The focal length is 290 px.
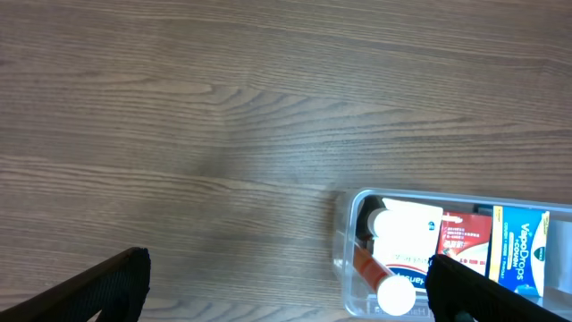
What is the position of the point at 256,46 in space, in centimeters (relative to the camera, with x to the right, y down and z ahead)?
(-4.3, -15.6, 39.4)

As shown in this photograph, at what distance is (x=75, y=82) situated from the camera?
1.217 feet

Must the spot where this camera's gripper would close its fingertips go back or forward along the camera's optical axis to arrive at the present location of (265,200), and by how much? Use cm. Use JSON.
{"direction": "forward", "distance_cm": 29.0}

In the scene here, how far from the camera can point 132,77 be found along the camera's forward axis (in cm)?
37.8

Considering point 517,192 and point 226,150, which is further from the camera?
point 517,192

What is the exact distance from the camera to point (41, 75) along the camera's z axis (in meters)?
0.368

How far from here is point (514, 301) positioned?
0.207ft

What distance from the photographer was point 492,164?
417 millimetres

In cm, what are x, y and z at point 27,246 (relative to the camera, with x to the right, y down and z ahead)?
(-32.3, 10.5, 35.7)

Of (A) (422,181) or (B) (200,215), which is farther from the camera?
(A) (422,181)

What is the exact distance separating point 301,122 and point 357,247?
17.5cm

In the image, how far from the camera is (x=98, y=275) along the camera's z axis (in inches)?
2.79

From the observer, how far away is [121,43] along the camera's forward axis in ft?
1.241

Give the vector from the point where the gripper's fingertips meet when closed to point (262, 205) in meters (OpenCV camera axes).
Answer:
(-0.032, 0.024, 0.289)

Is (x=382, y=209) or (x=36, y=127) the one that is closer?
(x=382, y=209)

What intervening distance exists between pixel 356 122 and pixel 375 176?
0.258 ft

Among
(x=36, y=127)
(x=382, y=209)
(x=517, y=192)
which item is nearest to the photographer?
(x=382, y=209)

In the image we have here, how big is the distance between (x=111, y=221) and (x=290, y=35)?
34.1cm

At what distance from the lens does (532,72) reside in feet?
1.407

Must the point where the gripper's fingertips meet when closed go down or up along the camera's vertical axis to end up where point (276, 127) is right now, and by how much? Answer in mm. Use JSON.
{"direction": "up", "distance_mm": 80}

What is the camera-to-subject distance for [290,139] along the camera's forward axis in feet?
1.286

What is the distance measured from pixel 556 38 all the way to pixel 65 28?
0.697m

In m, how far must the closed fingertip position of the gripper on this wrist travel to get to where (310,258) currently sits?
0.308

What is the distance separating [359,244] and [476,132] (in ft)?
0.787

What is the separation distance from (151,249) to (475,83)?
50.5cm

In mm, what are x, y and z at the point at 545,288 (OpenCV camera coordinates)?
(341, 167, 380)

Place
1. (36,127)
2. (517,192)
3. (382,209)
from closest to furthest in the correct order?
(382,209)
(36,127)
(517,192)
